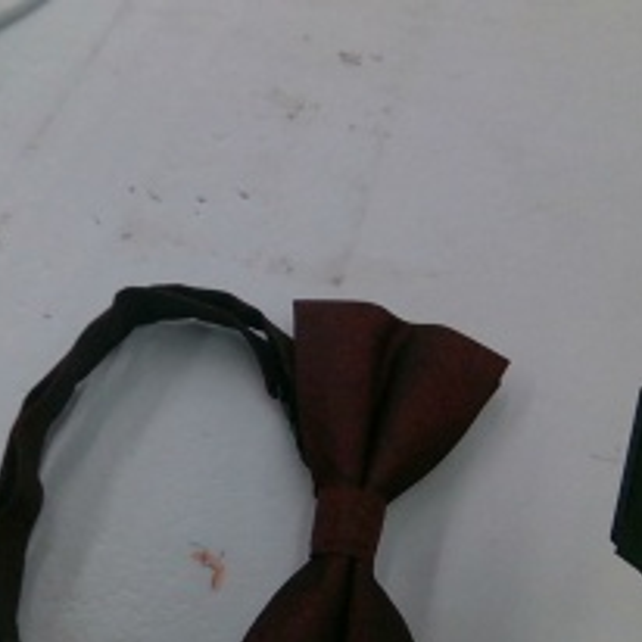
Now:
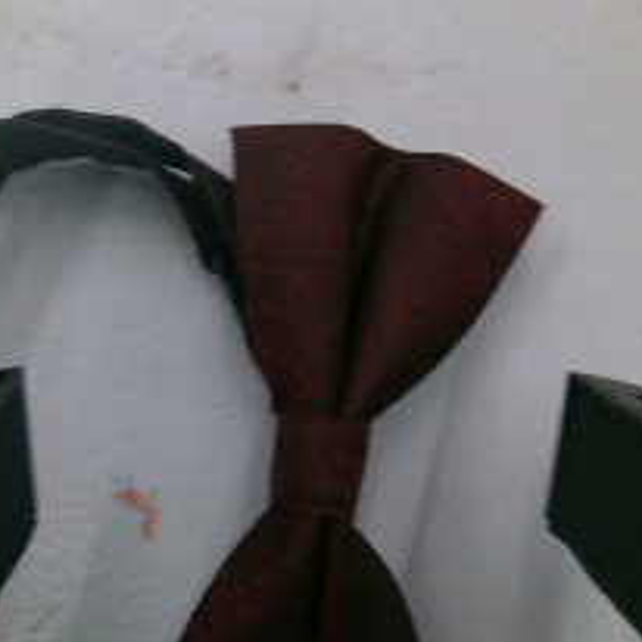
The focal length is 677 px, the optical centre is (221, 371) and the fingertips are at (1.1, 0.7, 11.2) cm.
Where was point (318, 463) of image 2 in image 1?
[347, 518]
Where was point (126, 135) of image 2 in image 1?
[223, 302]
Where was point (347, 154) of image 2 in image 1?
[372, 321]
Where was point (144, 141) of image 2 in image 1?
[236, 307]
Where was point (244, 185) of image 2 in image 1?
[301, 337]
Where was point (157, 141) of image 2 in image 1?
[245, 307]
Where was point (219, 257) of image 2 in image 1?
[281, 387]
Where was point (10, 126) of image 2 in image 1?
[147, 291]
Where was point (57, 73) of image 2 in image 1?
[173, 265]
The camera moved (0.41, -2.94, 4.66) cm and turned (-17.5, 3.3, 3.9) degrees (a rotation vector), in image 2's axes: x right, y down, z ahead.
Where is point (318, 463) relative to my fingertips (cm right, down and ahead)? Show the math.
Same point in image 1: (347, 518)
Lens distortion: small
Without the rotation = (347, 518) rotated by (17.5, -3.3, -3.9) degrees = (307, 301)
Parallax in y = 301 - 463 = -162 px
Pixels from centre = 301 - 371 = -70 px
Depth = (focal length * move down - pixels from centre * move ahead) / parallax = (677 * (-2.94) - (-70) * 4.66) / (-162) = (-1990.38 - (-326.2)) / (-162) = -1664.18 / (-162) = 10.3 cm
Right of the camera = (x - centre x) * depth / focal length = (318 - 221) * 10.3 / 677 = 1.5 cm
Down from the camera = (y - centre y) * depth / focal length = (463 - 371) * 10.3 / 677 = 1.4 cm
Offset = (right, down, depth) - fingertips = (1.5, 1.4, 10.3) - (1.1, 0.7, 11.2) = (0.4, 0.7, -0.9) cm
Between the fingers? yes
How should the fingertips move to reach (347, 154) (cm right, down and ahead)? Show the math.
Same point in image 1: (372, 321)
Lens distortion: small
Without the rotation = (372, 321) rotated by (17.5, -3.3, -3.9) degrees = (330, 93)
Parallax in y = 93 - 154 = -61 px
Pixels from centre = 93 - 371 = -278 px
Depth = (focal length * move down - pixels from centre * move ahead) / parallax = (677 * (-2.94) - (-278) * 4.66) / (-61) = (-1990.38 - (-1295.48)) / (-61) = -694.9 / (-61) = 11.4 cm
Right of the camera = (x - centre x) * depth / focal length = (347 - 221) * 11.4 / 677 = 2.1 cm
Down from the camera = (y - centre y) * depth / focal length = (154 - 371) * 11.4 / 677 = -3.7 cm
Offset = (right, down, depth) - fingertips = (2.1, -3.7, 11.4) - (1.1, 0.7, 11.2) = (1.0, -4.4, 0.2) cm
Between the fingers? no
